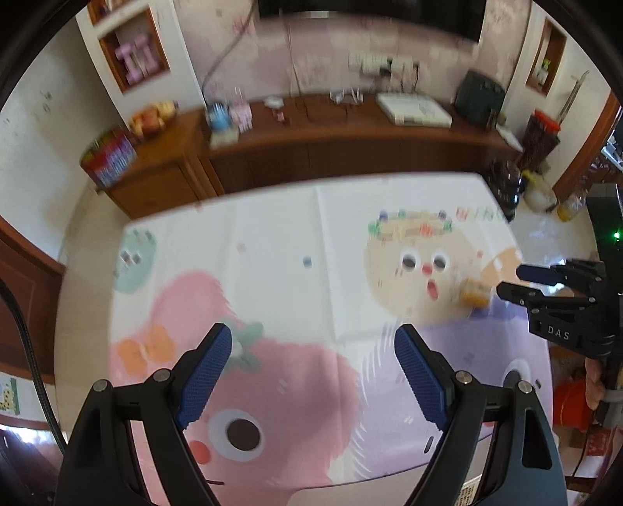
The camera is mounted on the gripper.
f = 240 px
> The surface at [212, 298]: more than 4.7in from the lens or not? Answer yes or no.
yes
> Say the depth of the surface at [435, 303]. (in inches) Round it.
10in
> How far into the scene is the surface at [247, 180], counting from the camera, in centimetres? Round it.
106cm
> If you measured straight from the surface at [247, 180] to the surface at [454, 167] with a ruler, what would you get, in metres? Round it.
1.09m
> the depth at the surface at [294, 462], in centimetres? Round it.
19cm
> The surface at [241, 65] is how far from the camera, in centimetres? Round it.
81cm
